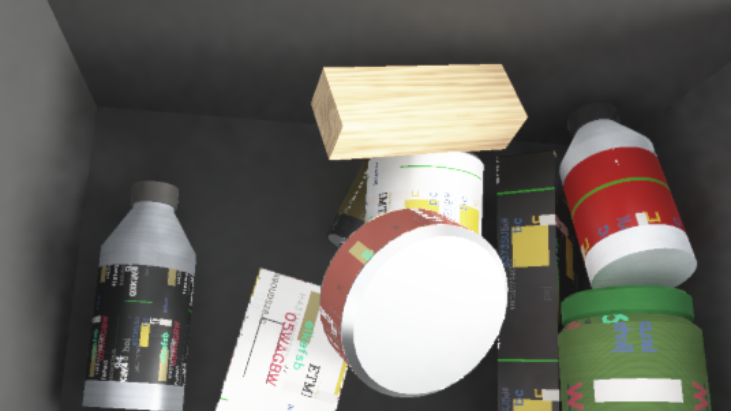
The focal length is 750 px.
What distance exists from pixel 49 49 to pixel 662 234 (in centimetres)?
34.0

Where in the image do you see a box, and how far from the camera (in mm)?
[533,313], 447 mm

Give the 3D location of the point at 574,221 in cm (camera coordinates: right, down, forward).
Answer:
(12.1, 1.0, 45.1)

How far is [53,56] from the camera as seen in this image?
40.9 cm

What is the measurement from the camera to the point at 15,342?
14.49 inches

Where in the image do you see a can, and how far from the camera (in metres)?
[412,302], 0.334 metres

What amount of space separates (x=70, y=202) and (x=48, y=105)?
8.1 centimetres

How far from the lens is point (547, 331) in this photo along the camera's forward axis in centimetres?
44.1

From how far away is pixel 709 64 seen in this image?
0.448 m

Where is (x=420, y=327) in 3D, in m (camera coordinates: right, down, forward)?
(0.024, 0.055, 0.339)

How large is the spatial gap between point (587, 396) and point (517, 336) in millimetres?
63

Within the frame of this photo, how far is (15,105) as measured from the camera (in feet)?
1.145

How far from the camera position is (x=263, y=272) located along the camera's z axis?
0.435 m

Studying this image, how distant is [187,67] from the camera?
0.463m

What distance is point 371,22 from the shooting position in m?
0.408

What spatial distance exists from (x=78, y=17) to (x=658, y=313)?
345mm
